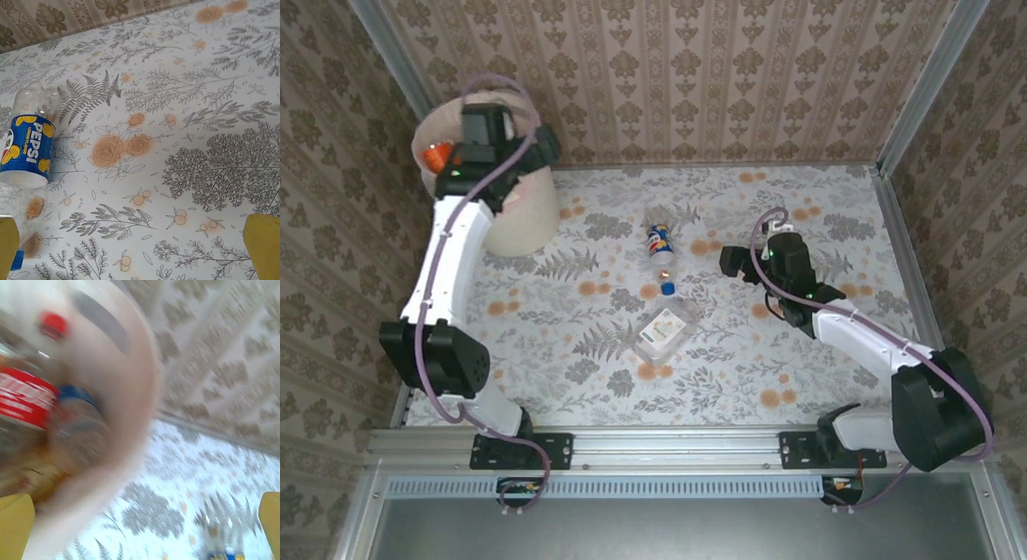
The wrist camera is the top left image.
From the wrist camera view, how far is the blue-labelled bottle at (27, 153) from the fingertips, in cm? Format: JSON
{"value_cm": 20.5}
